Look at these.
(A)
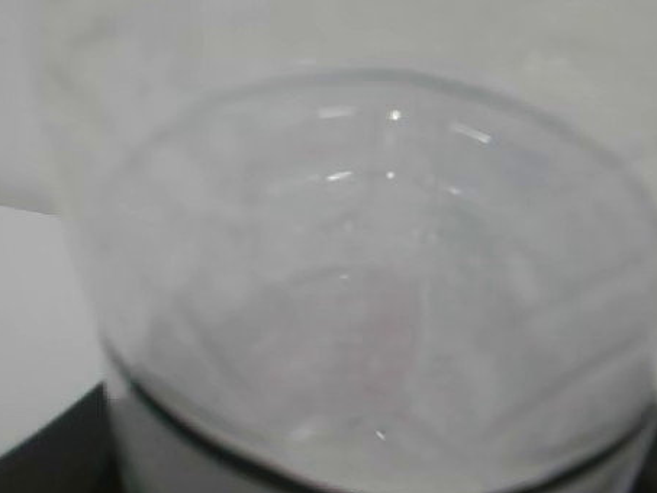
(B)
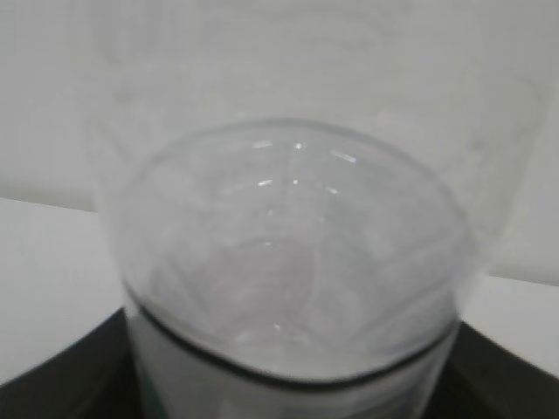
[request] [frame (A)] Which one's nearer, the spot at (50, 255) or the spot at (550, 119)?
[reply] the spot at (550, 119)
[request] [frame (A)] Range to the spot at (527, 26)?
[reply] 305 millimetres
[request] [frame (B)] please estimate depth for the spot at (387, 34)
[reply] 290 millimetres
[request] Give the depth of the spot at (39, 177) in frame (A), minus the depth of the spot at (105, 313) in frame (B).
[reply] 146 millimetres
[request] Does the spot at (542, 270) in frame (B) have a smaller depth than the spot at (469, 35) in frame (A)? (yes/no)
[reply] no
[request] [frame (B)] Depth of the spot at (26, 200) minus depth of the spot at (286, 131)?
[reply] 62 millimetres
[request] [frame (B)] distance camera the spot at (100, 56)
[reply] 317 millimetres
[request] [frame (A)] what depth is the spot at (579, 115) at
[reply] 326 millimetres
